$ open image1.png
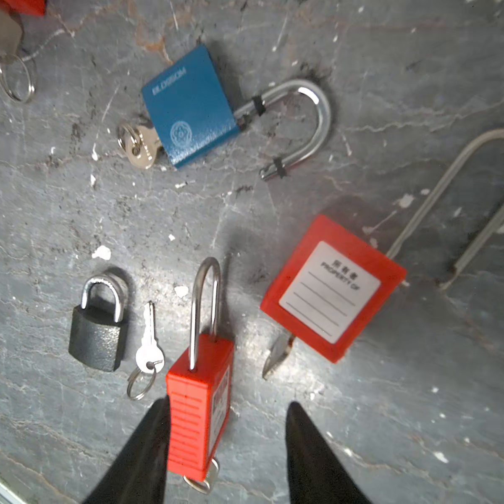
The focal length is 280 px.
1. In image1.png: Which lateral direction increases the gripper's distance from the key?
right
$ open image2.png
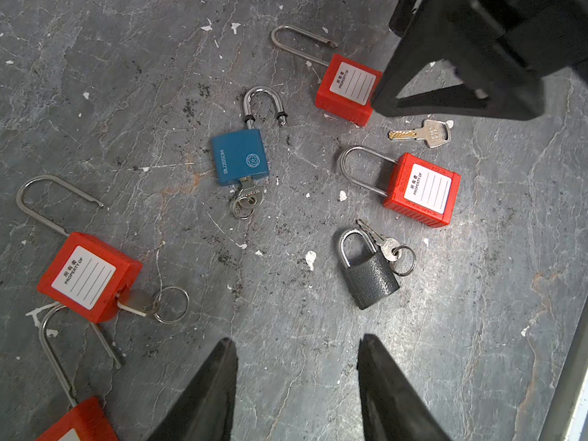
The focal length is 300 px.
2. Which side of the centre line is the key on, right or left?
right
